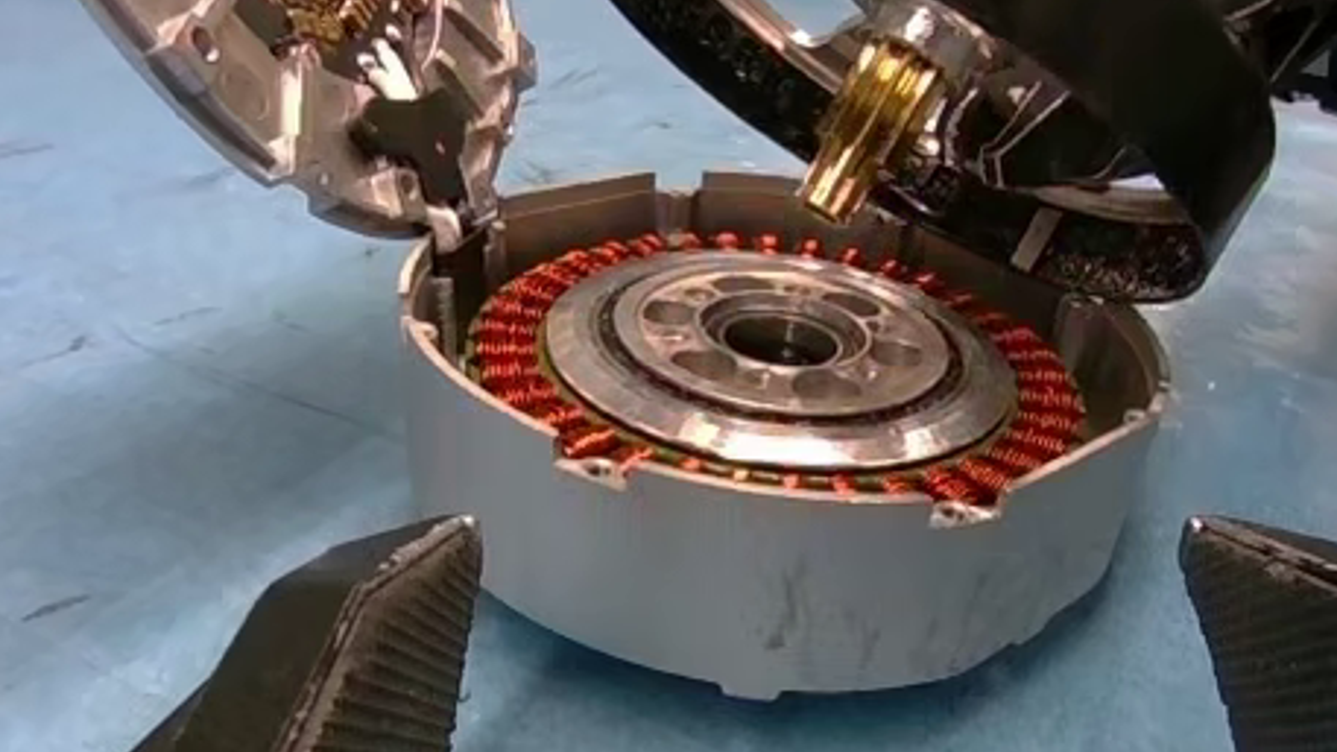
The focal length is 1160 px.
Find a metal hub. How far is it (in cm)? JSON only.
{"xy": [732, 355], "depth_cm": 14.2}
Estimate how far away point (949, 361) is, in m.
0.150
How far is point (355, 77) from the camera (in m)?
0.148
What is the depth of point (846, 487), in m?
0.124
